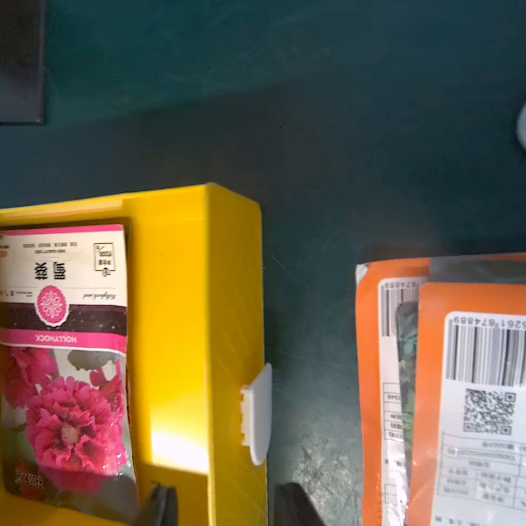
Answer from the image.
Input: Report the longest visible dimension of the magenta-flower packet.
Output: 6.5 inches
